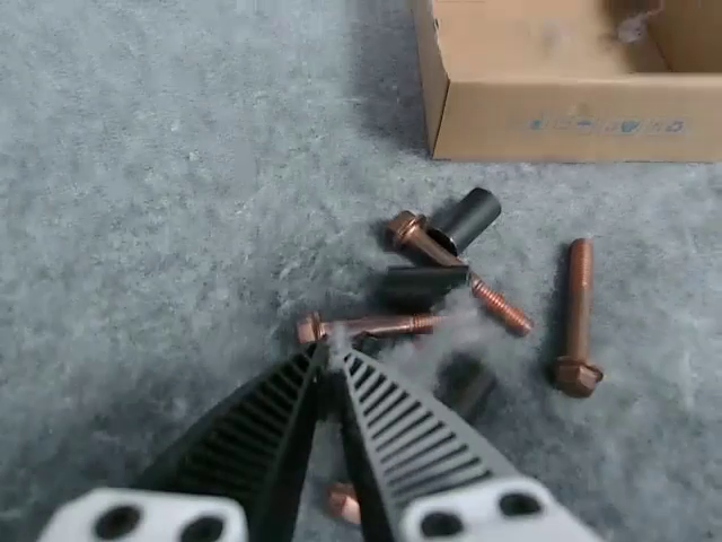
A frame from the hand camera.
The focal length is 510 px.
how far apart the point at x=455, y=18 and the spare sleeve located at x=468, y=213 -> I'd say 16.4 cm.
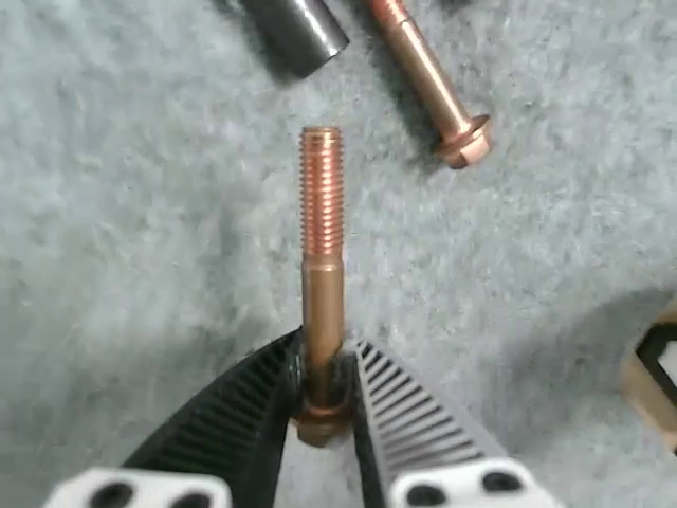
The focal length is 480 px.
how far apart the point at x=317, y=152 and the sleeve located at x=300, y=28 -> I'd say 4.2 cm.
